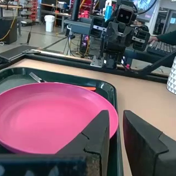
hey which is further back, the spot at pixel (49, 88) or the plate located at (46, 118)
The spot at pixel (49, 88).
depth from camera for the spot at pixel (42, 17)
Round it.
About 215 in.
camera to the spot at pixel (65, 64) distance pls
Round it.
About 31 in.
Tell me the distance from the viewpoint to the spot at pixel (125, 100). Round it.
About 21 in.
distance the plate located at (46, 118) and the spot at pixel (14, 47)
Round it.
About 173 in.
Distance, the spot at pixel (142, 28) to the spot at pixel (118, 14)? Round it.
About 5 in.
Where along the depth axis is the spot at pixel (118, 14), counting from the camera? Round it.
About 22 in.
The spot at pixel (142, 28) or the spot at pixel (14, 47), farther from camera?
The spot at pixel (14, 47).
